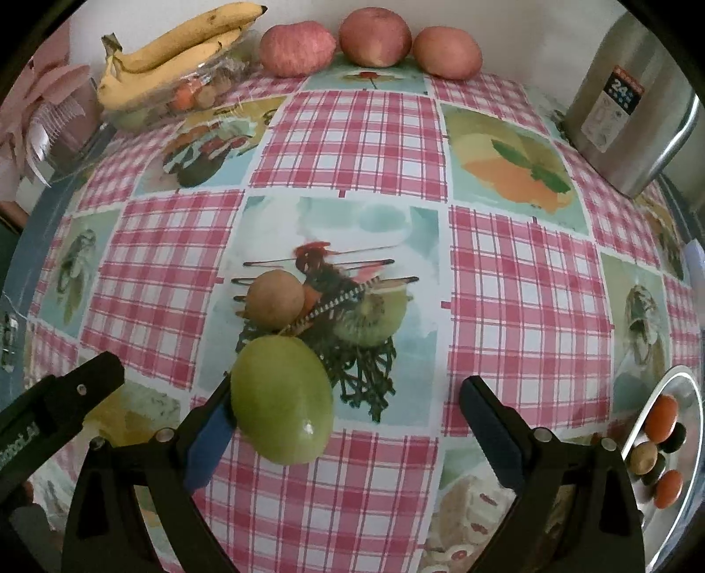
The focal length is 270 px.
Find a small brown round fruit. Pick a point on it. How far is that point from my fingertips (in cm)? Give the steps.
Where the fingertips would meet: at (353, 377), depth ≈ 12.9 cm
Small brown round fruit: at (275, 295), depth ≈ 10.9 cm
Ahead = object depth - fingertip depth = 10.9 - 12.9 = -2.0 cm
Right of the fingertips ≈ -3.2 cm
Down from the fingertips ≈ -4.0 cm
Total distance = sqrt(ahead^2 + right^2 + down^2) = sqrt((-2.0)^2 + (-3.2)^2 + (-4.0)^2) = 5.5 cm
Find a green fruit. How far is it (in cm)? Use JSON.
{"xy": [280, 386], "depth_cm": 8.3}
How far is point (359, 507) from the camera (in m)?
0.098
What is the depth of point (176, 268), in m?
0.137
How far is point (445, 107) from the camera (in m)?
0.172
